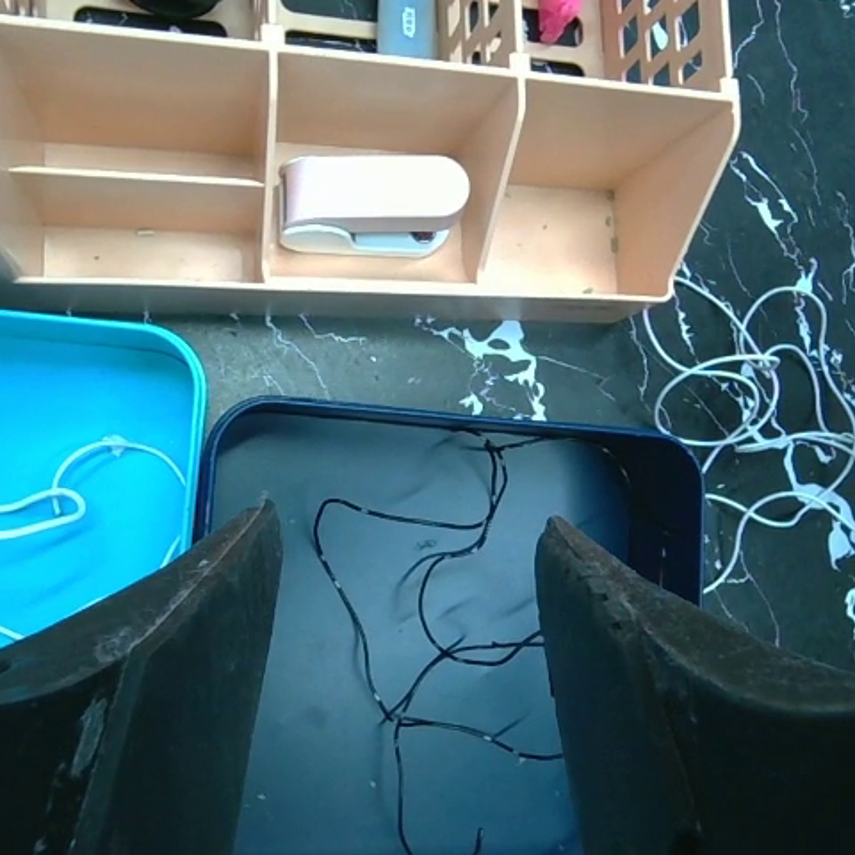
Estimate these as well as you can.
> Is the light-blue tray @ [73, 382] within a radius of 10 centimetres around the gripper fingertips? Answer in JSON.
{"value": false}
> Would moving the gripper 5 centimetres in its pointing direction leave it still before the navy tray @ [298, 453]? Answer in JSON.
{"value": true}
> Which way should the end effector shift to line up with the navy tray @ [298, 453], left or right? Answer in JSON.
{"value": "left"}
